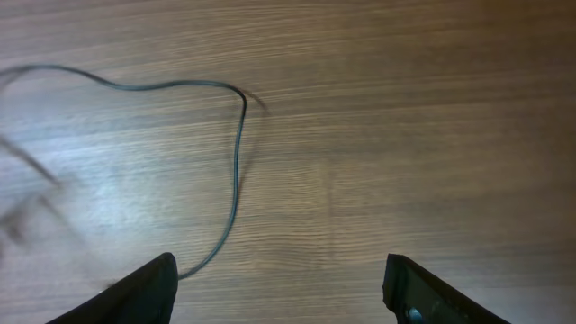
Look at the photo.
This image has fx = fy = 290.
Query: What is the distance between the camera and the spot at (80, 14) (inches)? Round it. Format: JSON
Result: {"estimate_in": 12}
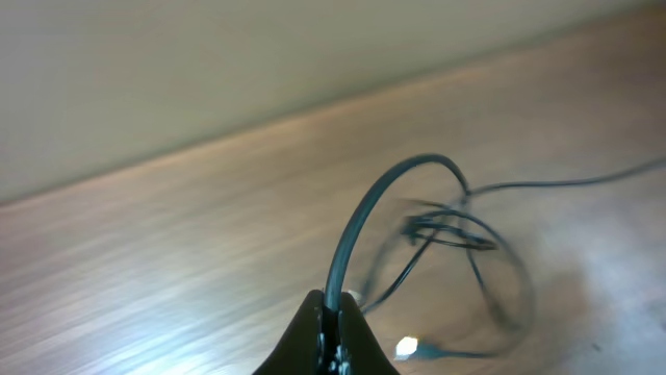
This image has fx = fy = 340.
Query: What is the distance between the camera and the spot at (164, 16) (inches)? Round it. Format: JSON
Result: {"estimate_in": 12}
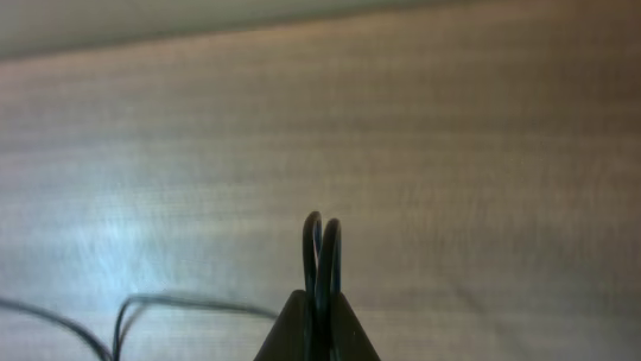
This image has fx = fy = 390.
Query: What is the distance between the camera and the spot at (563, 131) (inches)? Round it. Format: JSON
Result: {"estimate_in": 11}
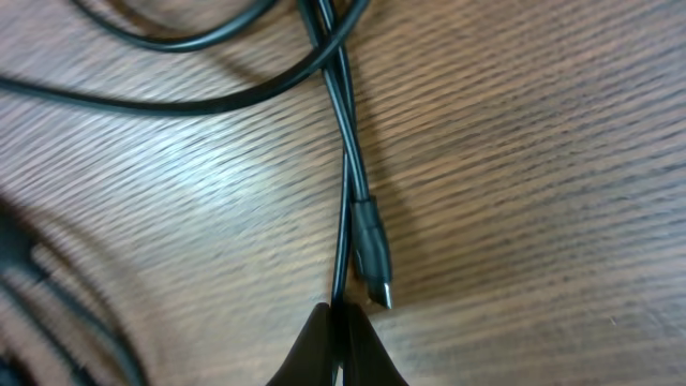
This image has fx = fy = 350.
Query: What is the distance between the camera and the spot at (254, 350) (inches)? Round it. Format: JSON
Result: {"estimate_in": 4}
